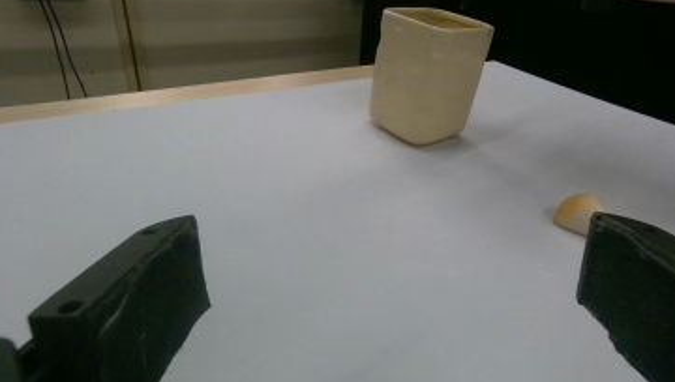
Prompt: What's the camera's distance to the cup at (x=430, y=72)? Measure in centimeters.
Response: The camera sees the cup at (x=430, y=72) at a depth of 34.5 cm.

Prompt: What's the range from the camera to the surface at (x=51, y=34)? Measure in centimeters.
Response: The surface at (x=51, y=34) lies at roughly 120.0 cm from the camera.

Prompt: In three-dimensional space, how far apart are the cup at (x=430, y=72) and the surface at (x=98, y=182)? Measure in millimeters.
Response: Going straight from the cup at (x=430, y=72) to the surface at (x=98, y=182) covers 270 mm.

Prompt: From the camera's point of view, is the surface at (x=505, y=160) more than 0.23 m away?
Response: yes

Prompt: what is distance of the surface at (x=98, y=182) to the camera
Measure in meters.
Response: From the viewpoint of this photo, the surface at (x=98, y=182) is 0.291 m away.

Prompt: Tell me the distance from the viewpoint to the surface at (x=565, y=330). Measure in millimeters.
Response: From where the picture was taken, the surface at (x=565, y=330) is about 218 mm away.

